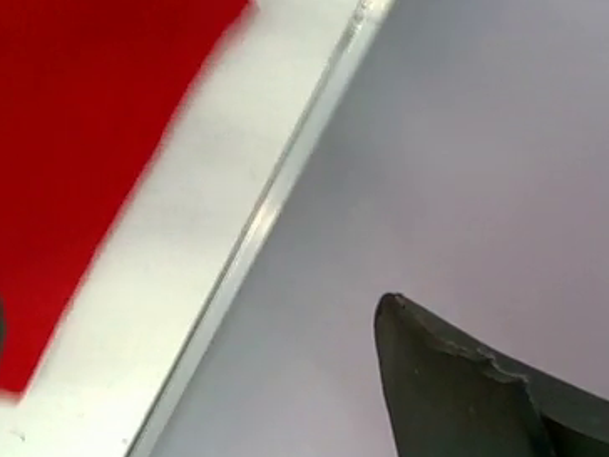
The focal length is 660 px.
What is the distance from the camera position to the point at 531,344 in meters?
0.206

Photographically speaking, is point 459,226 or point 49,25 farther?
point 459,226

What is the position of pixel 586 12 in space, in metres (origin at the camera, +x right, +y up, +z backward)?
(0.084, 0.065, -0.211)

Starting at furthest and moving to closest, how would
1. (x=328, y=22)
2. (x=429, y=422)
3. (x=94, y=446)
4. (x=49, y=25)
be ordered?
1. (x=94, y=446)
2. (x=328, y=22)
3. (x=49, y=25)
4. (x=429, y=422)

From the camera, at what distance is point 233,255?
0.265 metres

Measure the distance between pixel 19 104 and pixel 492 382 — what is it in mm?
160

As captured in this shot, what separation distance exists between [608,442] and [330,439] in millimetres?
198

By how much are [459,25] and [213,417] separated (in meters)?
0.199

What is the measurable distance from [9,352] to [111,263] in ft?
0.173

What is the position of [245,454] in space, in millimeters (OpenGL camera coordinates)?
(-27, -102, -294)

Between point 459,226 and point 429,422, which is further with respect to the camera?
point 459,226

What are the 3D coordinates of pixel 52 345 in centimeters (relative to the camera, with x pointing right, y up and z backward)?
(-9.8, -4.6, -24.5)

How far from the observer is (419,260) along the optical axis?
0.242 metres

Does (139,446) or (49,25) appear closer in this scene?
(49,25)

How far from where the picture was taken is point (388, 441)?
0.780 ft

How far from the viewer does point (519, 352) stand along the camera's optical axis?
208mm

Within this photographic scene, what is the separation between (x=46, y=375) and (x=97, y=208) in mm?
78

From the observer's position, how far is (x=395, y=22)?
0.250 meters

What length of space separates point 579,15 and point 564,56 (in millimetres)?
13

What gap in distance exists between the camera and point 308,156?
0.878 feet

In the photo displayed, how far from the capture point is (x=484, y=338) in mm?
218

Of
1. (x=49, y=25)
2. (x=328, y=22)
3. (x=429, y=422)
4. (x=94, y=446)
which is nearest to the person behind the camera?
(x=429, y=422)

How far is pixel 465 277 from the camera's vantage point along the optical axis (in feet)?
0.743
